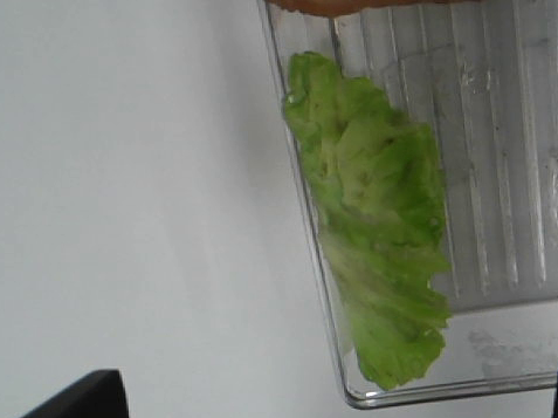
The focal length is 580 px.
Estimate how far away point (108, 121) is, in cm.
22.4
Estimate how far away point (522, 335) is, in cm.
24.4
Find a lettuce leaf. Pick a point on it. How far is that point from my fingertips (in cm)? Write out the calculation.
Where the fingertips would meet: at (338, 407), depth: about 12.1 cm
Lettuce leaf: at (369, 160), depth: about 20.7 cm
Forward = object depth - fingertip depth = 20.7 - 12.1 = 8.6 cm
Right of the fingertips: about 1.1 cm
Down from the fingertips: about -6.5 cm
Straight-line distance = sqrt(forward^2 + right^2 + down^2) = sqrt(8.6^2 + 1.1^2 + (-6.5)^2) = 10.8 cm
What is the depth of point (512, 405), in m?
0.26
